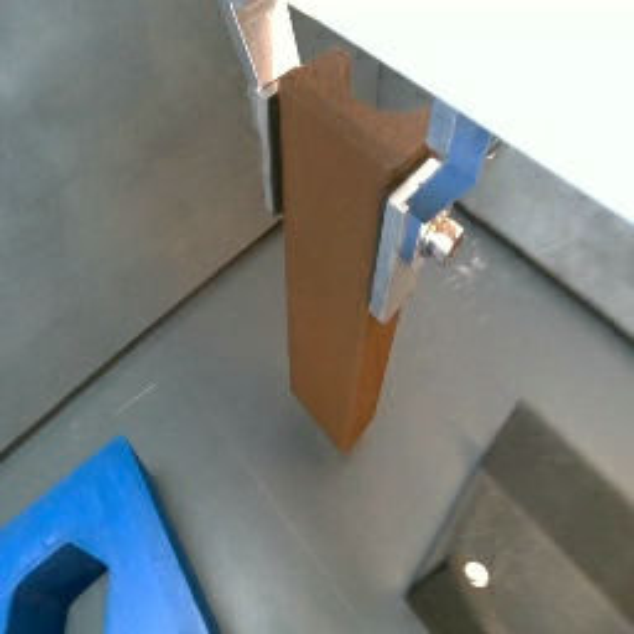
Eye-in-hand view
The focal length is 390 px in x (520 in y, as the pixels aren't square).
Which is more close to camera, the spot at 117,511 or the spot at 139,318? The spot at 117,511.
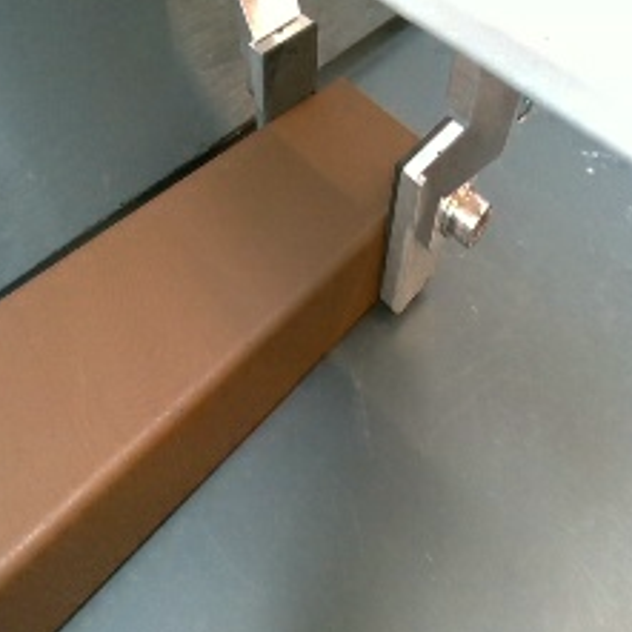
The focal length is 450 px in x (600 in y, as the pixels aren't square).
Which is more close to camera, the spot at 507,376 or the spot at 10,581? The spot at 10,581.
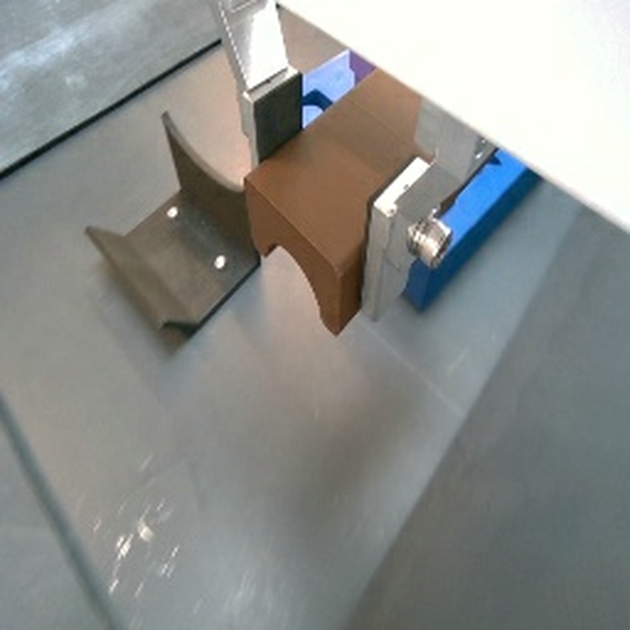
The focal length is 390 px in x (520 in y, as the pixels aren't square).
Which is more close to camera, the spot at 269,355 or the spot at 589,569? The spot at 589,569.
